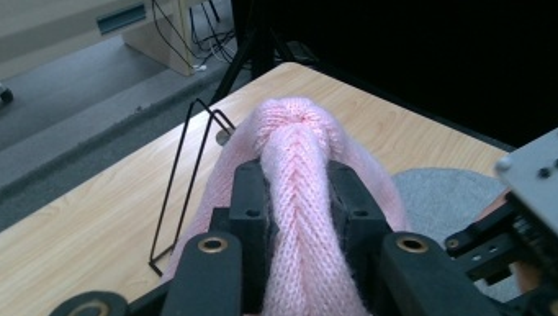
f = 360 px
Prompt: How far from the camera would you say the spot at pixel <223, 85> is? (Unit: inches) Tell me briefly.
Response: In this image, the depth of the spot at pixel <223, 85> is roughly 60.7 in.

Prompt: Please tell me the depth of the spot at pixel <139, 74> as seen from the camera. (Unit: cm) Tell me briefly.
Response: The estimated depth of the spot at pixel <139, 74> from the camera is 174.9 cm.

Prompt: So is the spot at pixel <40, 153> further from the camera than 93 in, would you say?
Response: no

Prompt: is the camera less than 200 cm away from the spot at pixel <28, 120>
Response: yes

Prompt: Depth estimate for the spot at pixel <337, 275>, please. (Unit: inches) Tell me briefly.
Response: The distance between the lens and the spot at pixel <337, 275> is 3.0 in.

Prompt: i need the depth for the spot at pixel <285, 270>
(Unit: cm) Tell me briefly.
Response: From the viewpoint of this photo, the spot at pixel <285, 270> is 7.9 cm away.

